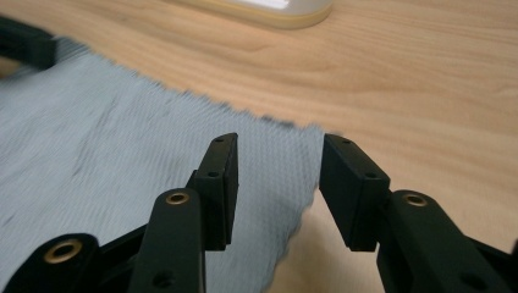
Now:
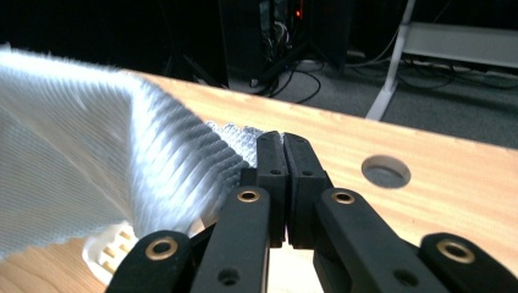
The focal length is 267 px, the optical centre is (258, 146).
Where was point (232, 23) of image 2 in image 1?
out of view
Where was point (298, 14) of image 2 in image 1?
out of view
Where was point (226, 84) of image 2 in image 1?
out of view
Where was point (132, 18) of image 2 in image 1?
out of view
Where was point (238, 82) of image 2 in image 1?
out of view
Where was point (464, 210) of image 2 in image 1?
out of view
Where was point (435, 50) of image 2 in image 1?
out of view
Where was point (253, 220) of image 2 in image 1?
on the gripper
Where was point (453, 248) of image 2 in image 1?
on the gripper
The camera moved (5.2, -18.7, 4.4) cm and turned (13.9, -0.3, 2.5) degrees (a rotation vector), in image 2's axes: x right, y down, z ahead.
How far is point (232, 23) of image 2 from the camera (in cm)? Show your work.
In image 1: out of view, so can't triangulate
Depth by eye ≈ 128.2 cm
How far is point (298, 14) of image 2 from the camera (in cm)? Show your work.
In image 1: out of view, so can't triangulate
Depth by eye ≈ 177.9 cm
